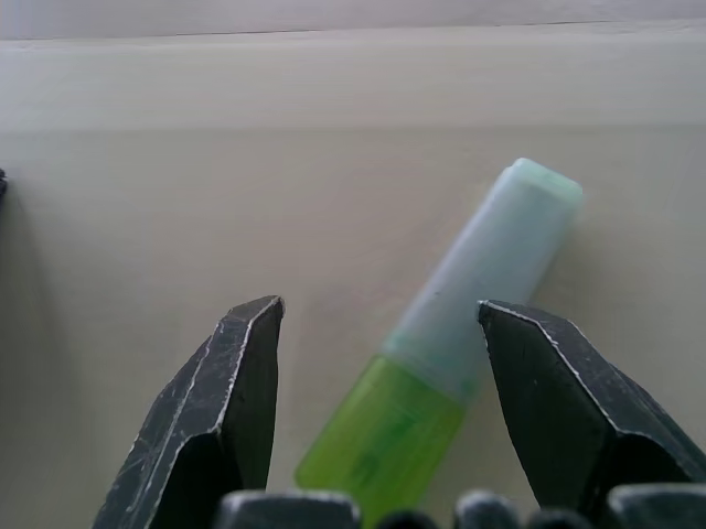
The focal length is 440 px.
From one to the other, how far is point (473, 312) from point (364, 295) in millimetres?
29

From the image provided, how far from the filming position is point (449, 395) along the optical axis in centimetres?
10.1

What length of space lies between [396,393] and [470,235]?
4.6 centimetres

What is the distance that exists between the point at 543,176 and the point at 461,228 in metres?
0.026

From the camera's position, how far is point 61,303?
4.70 inches

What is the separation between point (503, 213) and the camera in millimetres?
115

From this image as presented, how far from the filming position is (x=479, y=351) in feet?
0.344

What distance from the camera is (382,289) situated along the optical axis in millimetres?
121

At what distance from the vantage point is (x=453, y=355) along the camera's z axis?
103 millimetres

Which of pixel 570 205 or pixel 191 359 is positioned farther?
pixel 570 205

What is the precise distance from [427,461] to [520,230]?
0.062 meters

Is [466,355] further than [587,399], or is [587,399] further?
[466,355]

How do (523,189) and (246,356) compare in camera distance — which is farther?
(523,189)

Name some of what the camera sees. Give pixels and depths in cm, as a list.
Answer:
- light-green highlighter (441, 353): 10.3 cm

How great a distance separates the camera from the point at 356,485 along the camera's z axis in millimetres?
95

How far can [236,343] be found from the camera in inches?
2.86

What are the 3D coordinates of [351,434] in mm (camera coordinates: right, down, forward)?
(1, 39, 98)

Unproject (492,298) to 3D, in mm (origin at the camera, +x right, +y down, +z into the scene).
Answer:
(36, 9, 109)
